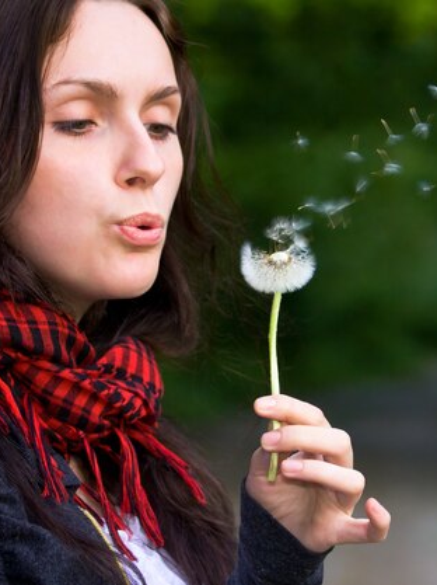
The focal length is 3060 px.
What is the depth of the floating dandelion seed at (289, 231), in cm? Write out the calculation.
Edge pixels: (264, 229), (307, 229)
Physical size ≈ 2.5 cm
Size in pixels = 307 - 264 = 43 px
Depth = focal length × physical size / size in pixels = 3060 × 2.5 / 43 = 177.9 cm
